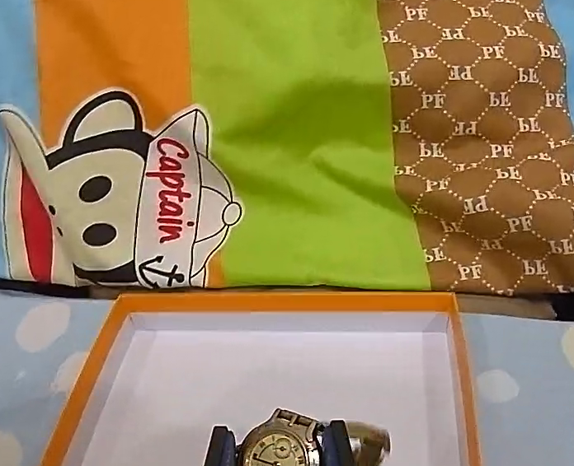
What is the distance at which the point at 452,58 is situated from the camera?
34.8 cm

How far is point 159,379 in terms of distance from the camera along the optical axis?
0.944ft

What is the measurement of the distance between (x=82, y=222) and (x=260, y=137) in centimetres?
15.4

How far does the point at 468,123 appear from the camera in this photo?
35.4cm

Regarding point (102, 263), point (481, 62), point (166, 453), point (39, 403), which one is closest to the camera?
point (166, 453)

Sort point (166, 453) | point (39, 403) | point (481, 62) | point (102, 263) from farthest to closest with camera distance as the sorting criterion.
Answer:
point (102, 263)
point (481, 62)
point (39, 403)
point (166, 453)

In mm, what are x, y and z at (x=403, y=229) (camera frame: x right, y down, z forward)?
(87, -4, 376)

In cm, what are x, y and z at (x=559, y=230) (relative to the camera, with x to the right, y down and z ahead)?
(17.9, -0.8, 30.4)

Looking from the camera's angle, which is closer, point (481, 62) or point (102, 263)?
point (481, 62)

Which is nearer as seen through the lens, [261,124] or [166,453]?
[166,453]

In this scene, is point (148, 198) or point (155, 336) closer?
point (155, 336)

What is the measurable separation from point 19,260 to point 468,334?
372 mm

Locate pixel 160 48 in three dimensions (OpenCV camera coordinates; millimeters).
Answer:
(-98, -149, 379)

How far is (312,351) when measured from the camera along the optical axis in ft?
0.969

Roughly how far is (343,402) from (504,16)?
0.314 meters

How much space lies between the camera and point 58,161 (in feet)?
1.244

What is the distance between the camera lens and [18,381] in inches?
11.79

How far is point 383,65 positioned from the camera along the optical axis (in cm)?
35.4

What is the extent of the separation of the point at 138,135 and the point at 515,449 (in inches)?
13.70

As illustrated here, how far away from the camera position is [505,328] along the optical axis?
0.293 meters

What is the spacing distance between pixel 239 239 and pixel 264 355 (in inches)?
4.76

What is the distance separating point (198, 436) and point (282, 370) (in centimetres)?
6.2

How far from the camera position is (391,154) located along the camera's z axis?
1.243 ft
